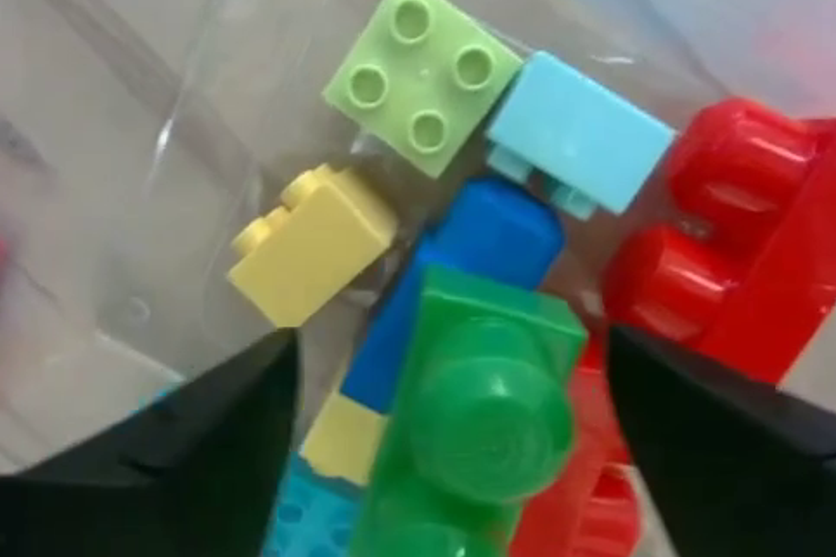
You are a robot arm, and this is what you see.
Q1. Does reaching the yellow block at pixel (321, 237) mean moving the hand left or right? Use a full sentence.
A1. Measured against the claw, the yellow block at pixel (321, 237) lies left.

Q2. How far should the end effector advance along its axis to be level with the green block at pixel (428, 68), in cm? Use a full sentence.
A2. In the gripper's forward direction, the gap from the tips to the green block at pixel (428, 68) measures 3.0 cm.

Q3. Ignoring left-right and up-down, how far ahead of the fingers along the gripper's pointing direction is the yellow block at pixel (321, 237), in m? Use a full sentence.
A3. The axial distance from the jaws to the yellow block at pixel (321, 237) is 0.018 m.

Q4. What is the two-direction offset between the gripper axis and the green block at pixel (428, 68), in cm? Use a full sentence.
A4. The sideways and vertical offset from the gripper's axis to the green block at pixel (428, 68) is 0.7 cm to the left and 5.3 cm up.

